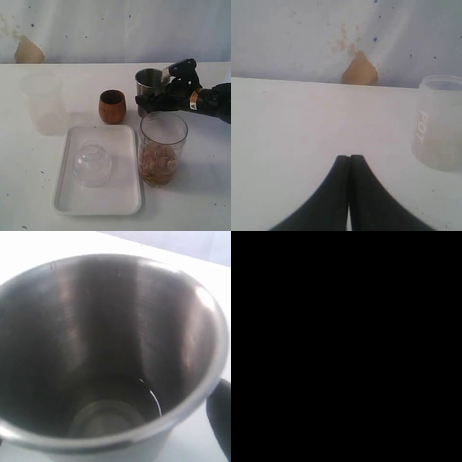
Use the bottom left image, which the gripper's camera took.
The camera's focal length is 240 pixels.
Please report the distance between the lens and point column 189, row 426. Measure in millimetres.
169 mm
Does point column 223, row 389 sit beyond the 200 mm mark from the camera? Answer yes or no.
no
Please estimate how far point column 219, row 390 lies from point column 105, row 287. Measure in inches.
2.8 in
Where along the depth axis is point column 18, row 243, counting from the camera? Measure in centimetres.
39.4 cm
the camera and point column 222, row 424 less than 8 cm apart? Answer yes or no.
no
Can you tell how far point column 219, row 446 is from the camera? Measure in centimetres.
15.7 cm
